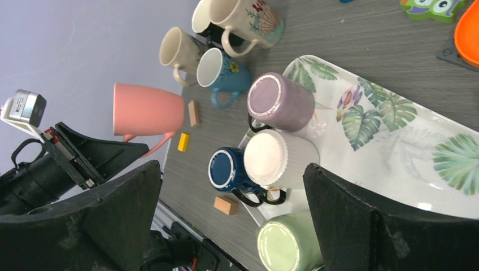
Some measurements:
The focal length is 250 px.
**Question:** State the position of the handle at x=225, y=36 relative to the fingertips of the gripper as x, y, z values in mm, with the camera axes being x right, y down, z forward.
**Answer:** (-18, -203, 295)

